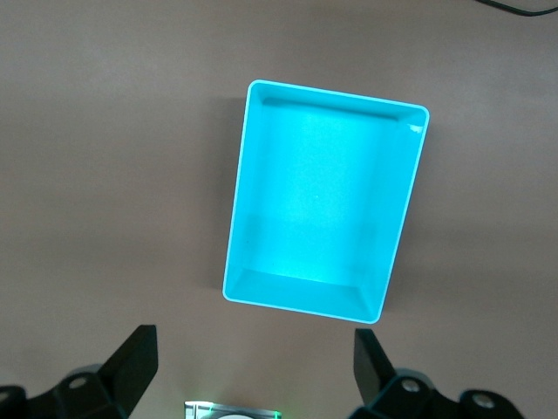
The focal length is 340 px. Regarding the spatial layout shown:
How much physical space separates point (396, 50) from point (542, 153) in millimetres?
290

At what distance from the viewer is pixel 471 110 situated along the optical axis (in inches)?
20.80

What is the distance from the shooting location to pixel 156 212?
1.943 feet

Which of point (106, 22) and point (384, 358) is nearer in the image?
point (384, 358)

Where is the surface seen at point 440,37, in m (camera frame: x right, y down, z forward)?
(0.242, -0.262, 0.506)

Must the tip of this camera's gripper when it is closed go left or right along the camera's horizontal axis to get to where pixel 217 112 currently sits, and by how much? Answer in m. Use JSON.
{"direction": "left", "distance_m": 0.092}

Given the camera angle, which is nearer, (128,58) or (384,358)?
(384,358)

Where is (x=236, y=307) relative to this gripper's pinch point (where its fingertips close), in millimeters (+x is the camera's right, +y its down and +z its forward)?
(-72, 120, 464)

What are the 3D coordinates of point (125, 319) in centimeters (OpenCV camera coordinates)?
(-30.0, 21.0, 64.6)

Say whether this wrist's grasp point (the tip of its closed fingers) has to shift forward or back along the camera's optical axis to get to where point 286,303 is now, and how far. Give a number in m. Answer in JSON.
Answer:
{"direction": "forward", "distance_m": 0.358}

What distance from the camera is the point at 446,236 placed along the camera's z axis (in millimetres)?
577

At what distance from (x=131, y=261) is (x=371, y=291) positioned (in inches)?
16.92

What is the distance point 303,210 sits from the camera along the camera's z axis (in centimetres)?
57.8

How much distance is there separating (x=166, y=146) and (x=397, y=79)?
1.273 feet

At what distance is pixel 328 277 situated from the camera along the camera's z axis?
0.605 m

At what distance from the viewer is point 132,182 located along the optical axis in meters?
0.582

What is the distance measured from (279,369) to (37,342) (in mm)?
486

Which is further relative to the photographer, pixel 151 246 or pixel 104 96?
pixel 151 246

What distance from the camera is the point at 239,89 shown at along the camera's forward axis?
0.538m

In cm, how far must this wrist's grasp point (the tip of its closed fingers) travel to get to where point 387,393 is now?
7.6

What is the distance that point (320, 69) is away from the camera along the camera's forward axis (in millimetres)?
525

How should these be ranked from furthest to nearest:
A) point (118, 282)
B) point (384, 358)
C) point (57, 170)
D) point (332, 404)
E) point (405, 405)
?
point (332, 404) > point (118, 282) > point (57, 170) > point (384, 358) > point (405, 405)

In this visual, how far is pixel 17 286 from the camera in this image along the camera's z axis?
640 mm

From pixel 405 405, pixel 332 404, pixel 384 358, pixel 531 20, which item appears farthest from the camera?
pixel 332 404

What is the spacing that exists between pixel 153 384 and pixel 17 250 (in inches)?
14.44

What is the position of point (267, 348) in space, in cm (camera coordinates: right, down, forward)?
(-2.7, 26.4, 64.5)

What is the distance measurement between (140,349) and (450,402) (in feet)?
0.366
